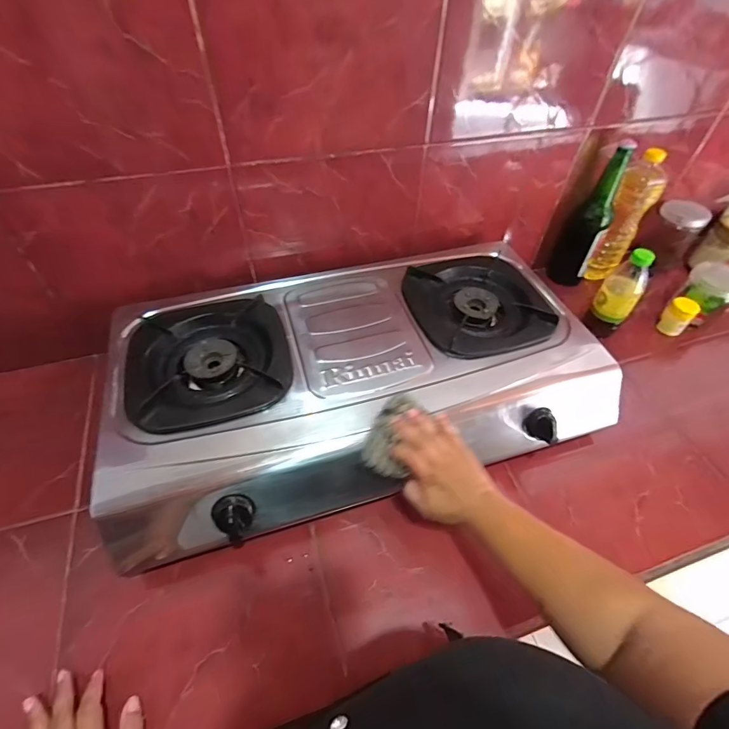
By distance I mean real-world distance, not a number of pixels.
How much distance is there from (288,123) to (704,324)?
2.906 feet

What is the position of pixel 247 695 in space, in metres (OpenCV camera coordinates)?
(-0.123, 0.349, 0.420)

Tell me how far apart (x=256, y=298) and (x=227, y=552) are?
36.3cm

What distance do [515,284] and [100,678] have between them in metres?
0.764

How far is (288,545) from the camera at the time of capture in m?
0.534

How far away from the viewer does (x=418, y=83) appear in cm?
55.2

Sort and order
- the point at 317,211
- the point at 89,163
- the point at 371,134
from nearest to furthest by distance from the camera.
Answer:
the point at 89,163 → the point at 371,134 → the point at 317,211

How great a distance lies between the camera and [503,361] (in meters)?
0.588

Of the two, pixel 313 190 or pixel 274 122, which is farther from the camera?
pixel 313 190

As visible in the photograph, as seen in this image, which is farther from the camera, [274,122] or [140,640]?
[274,122]

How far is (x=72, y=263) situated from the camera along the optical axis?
589mm

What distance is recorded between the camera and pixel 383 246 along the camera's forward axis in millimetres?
747

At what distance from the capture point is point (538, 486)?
58.9 centimetres

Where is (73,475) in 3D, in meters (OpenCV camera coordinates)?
(-0.428, 0.164, 0.586)

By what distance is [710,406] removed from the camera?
70.6 cm

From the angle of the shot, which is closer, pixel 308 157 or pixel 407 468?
pixel 407 468

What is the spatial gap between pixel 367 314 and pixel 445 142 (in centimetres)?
29.6

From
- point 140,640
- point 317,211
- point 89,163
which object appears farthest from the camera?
point 317,211

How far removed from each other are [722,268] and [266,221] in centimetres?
91.5

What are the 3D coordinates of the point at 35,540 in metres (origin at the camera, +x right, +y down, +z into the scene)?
(-0.435, 0.233, 0.528)

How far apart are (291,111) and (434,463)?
49.2cm

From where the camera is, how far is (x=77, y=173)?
20.42 inches

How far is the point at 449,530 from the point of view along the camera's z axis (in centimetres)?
54.7
